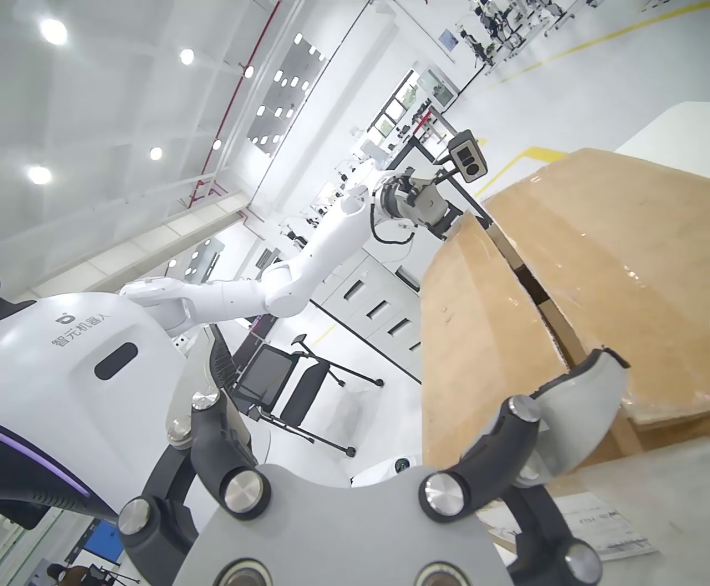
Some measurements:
Q1. How far off is pixel [129, 34] from whoever took this picture in feet? Tell me briefly.
A1. About 8.3 ft.

Q2. Next, the distance between pixel [59, 384] and pixel [69, 557]. Report lengths in feet. Tell me briefly.
A2. Approximately 16.1 ft.

Q3. Answer this for the image: pixel [59, 384] closer to the camera than pixel [539, 478]?
A3. no

Q4. Along the viewing direction, how far away is pixel [242, 189] in feet? Tell me briefly.
A4. Its depth is about 17.4 ft.

Q5. dist pixel [117, 213] to pixel [331, 86] in feet? Tell me briefly.
A5. Just about 12.9 ft.

Q6. Between pixel [242, 189] and pixel [539, 478], how far is it in feet? Tell me briefly.
A6. Best guess: 20.1 ft.

Q7. Which is farther from the spot the photo was taken from, pixel [331, 86] or pixel [69, 557]? Tell me briefly.
A7. I think pixel [331, 86].

